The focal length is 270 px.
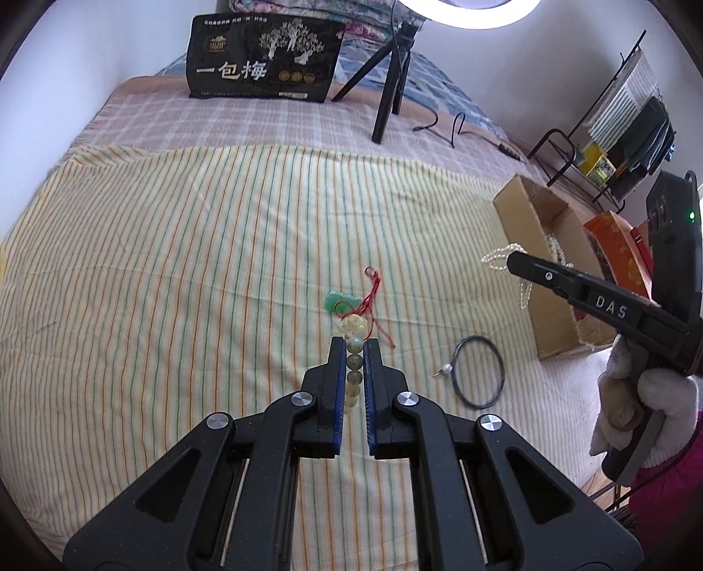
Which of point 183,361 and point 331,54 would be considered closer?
point 183,361

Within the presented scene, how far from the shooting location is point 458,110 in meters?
0.632

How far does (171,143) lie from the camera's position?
240 millimetres

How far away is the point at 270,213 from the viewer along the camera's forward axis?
0.764 ft

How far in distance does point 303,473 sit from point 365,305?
13.7 cm

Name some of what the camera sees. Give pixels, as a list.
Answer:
- fuzzy white glove (672, 401)

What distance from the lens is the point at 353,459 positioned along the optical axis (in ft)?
0.517

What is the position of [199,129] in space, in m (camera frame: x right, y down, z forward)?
(-0.193, -0.186, 0.265)

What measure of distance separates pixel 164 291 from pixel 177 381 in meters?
0.068

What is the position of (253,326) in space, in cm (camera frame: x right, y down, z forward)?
(-7.1, 3.5, 18.2)

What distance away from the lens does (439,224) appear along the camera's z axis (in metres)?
0.301

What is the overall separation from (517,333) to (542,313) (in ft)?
0.139

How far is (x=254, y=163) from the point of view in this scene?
10.19 inches

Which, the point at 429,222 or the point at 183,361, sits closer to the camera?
the point at 183,361

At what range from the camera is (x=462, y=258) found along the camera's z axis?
0.280 m

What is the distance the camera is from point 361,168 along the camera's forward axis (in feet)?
1.001

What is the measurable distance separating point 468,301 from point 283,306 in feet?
0.581

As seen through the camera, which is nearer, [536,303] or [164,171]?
[164,171]
